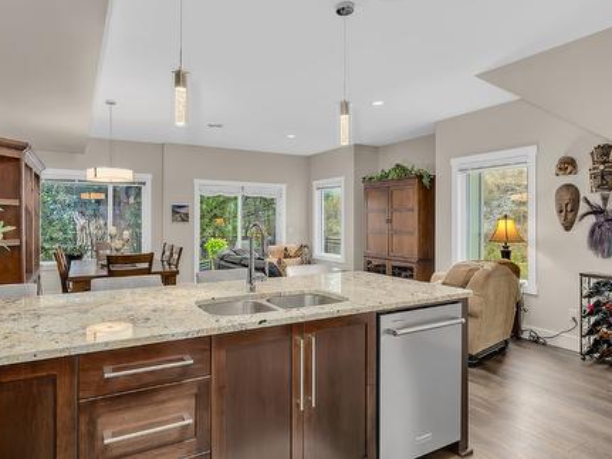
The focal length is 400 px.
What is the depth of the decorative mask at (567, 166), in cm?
401.6
